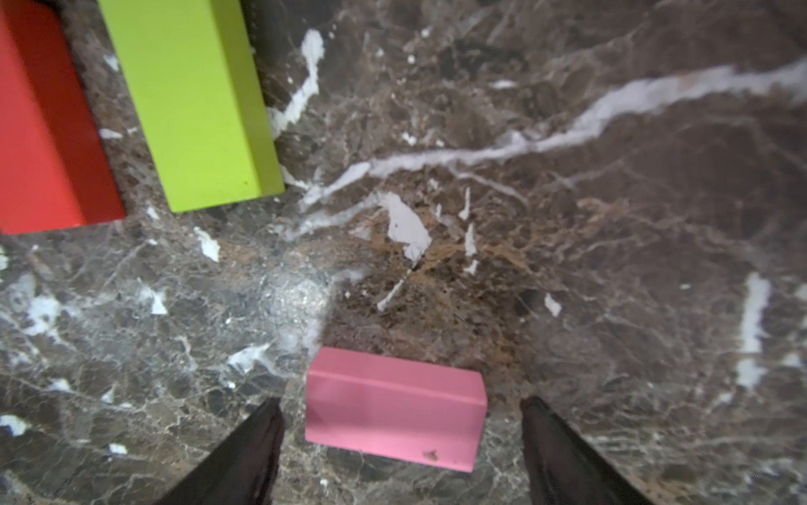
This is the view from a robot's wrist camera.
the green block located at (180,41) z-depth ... 7 cm
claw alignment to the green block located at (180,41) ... left: 6 cm, up: 10 cm
